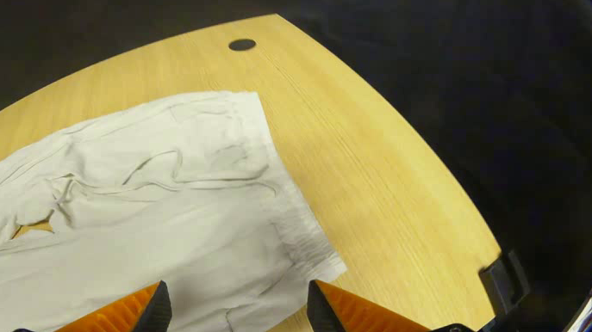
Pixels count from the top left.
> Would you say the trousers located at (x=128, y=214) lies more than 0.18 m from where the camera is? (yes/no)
yes
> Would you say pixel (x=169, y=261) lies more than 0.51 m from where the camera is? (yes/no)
no
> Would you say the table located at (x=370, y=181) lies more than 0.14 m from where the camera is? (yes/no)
yes
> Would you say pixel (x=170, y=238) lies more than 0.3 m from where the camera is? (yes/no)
no
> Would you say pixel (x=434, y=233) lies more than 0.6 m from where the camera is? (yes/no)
no
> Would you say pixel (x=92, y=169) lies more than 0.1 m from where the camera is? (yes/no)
yes
